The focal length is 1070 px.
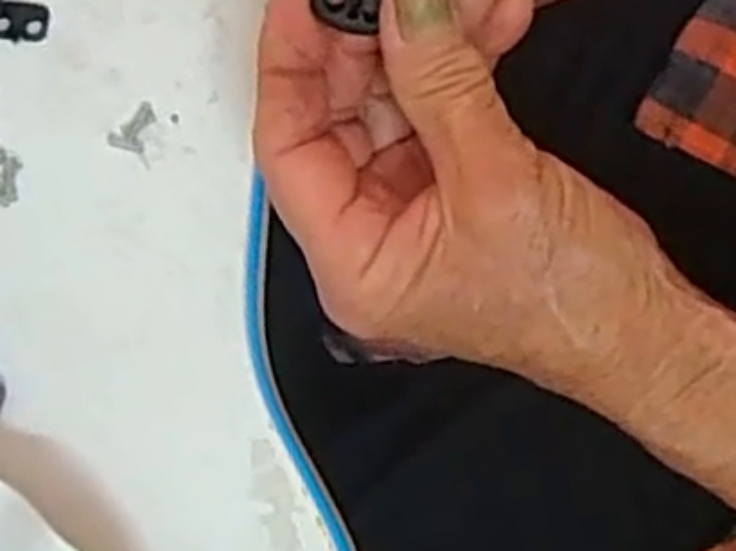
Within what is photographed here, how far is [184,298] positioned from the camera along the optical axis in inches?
12.33

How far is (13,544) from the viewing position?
0.28 meters

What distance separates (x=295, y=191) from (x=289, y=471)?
0.269ft

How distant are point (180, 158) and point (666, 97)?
20.4 cm

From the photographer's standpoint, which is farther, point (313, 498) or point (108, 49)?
point (108, 49)

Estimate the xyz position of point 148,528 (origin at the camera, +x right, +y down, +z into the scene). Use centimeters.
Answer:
(-6.2, 7.1, 30.0)

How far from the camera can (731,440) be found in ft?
0.92

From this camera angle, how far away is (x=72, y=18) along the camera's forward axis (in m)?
0.33

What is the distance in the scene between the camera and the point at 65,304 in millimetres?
316

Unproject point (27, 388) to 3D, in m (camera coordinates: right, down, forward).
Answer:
(-0.098, 0.033, 0.311)

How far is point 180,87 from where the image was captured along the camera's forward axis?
327 millimetres

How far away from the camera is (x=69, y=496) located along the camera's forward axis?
0.996 feet

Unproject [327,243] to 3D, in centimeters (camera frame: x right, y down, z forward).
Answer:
(-1.0, -0.8, 27.0)

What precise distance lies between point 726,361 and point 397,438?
0.555ft

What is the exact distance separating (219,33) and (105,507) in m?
0.14

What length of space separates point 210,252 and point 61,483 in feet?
0.26

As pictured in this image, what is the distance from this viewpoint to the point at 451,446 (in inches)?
16.47

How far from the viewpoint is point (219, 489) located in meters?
0.30

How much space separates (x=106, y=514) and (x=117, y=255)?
0.07 metres
